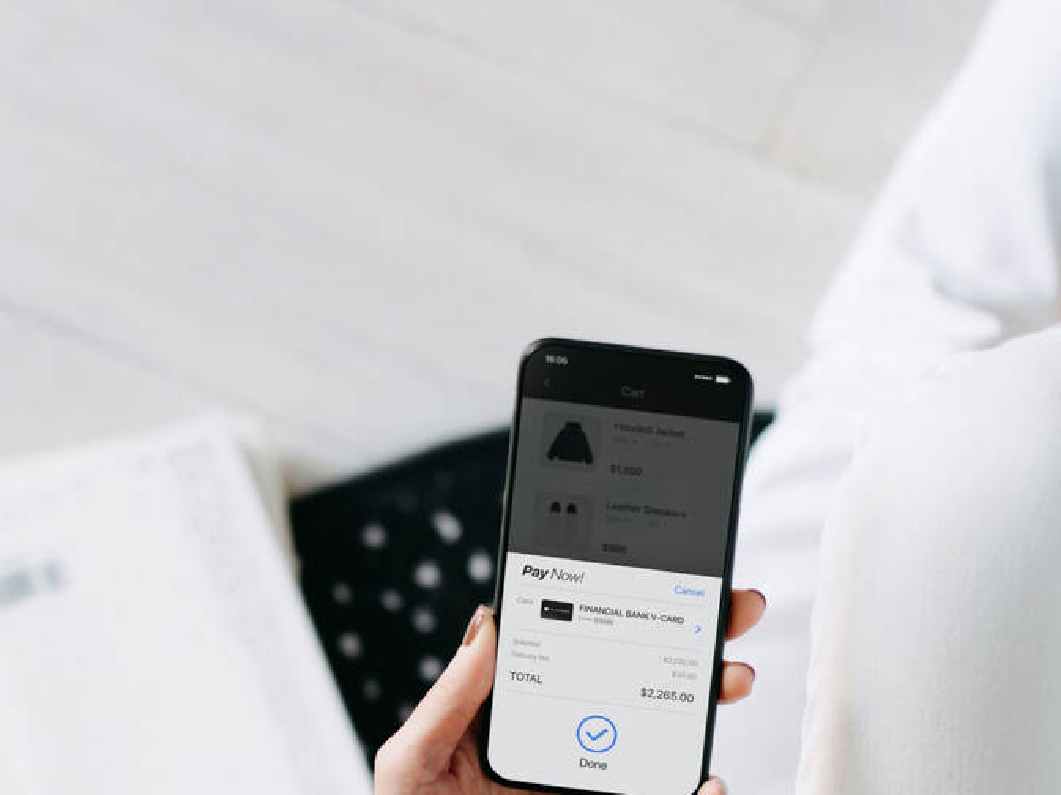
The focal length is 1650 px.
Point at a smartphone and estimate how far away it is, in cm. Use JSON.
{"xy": [614, 570], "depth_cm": 53.6}
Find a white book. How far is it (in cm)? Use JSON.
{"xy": [120, 720], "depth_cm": 74.1}
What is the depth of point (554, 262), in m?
0.82
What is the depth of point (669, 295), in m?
0.81
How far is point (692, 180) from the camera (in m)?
0.82
